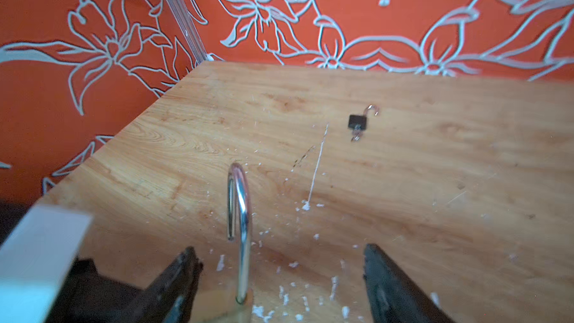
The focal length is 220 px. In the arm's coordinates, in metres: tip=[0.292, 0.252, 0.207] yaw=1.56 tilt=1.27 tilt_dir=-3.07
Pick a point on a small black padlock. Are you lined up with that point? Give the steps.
Small black padlock: pixel (357, 121)
Where the gripper would land if lowered straight down: (326, 320)
Offset right in the image ≈ 0.101 m
Offset up in the image ≈ 0.270 m
Image right, in the arm's axes = (cos(yaw), sin(yaw)) = (cos(1.56), sin(1.56)) = (0.011, 1.000)
Image up, in the arm's axes = (-sin(yaw), cos(yaw)) = (-1.000, 0.011)
Move = offset right × image right + offset up × image up = 0.101 × (0.011, 1.000) + 0.270 × (-1.000, 0.011) = (-0.269, 0.104) m
Goal = tip + move = (0.292, 0.252) + (-0.269, 0.104) = (0.023, 0.356) m
Length of the move = √((-0.269)² + 0.104²) = 0.288 m
Lined up (within 0.02 m)? 0.288 ≥ 0.02, so no
